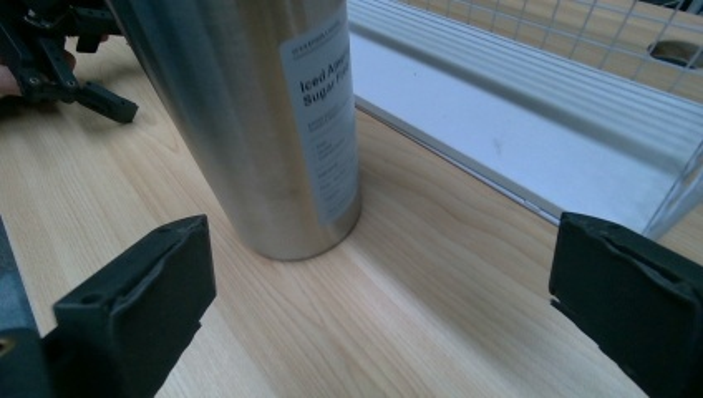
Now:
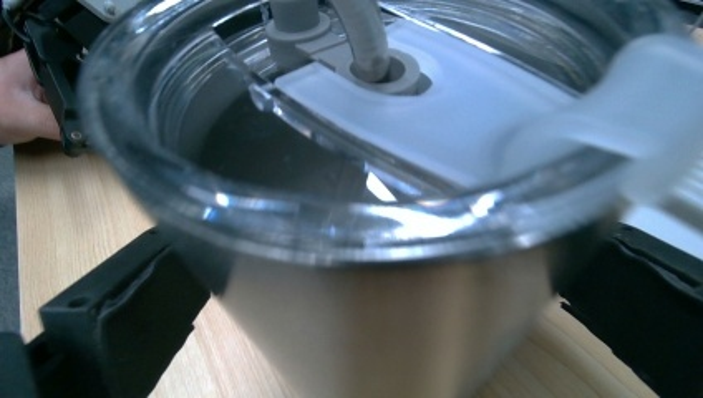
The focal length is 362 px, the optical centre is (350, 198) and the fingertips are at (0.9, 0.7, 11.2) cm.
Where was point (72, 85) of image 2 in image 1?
[26, 42]
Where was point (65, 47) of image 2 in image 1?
[12, 10]
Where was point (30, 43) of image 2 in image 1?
out of view
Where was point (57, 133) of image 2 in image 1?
[13, 89]
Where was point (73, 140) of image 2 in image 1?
[32, 84]
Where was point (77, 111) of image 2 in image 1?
[33, 61]
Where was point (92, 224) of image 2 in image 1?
[56, 161]
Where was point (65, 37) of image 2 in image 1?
[11, 2]
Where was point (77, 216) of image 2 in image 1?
[41, 158]
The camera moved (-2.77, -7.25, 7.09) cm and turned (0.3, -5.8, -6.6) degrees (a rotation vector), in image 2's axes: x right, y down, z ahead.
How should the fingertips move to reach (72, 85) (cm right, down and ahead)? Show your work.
Match in image 1: (26, 42)
Lens distortion: small
Corrected for the turn = (26, 42) rotated by (-0.3, 5.8, 6.6) degrees = (105, 25)
Shift in y = 25 − 85 = -60 px
Pixels from centre = 25 − 198 = -173 px
Depth = (focal length × move down − pixels from centre × move ahead) ÷ shift = (362 × (-7.25) − (-173) × 7.09) ÷ (-60) = (-2624.5 − (-1226.57)) ÷ (-60) = -1397.93 ÷ (-60) = 23.3 cm
Right of the camera ≈ -18.2 cm
Down from the camera ≈ -7.4 cm
Offset = (right, down, depth) − fingertips = (-18.2, -7.4, 23.3) − (0.9, 0.7, 11.2) = (-19.1, -8.1, 12.1) cm
Between the fingers? no
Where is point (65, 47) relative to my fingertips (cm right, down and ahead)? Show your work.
Match in image 1: (12, 10)
Lens distortion: small
Corrected for the turn = (12, 10) rotated by (-0.3, 5.8, 6.6) degrees = (97, -5)
Shift in y = -5 − 47 = -52 px
Pixels from centre = -5 − 198 = -203 px
Depth = (focal length × move down − pixels from centre × move ahead) ÷ shift = (362 × (-7.25) − (-203) × 7.09) ÷ (-52) = (-2624.5 − (-1439.27)) ÷ (-52) = -1185.23 ÷ (-52) = 22.8 cm
Right of the camera ≈ -18.2 cm
Down from the camera ≈ -9.6 cm
Offset = (right, down, depth) − fingertips = (-18.2, -9.6, 22.8) − (0.9, 0.7, 11.2) = (-19.1, -10.3, 11.6) cm
Between the fingers? no
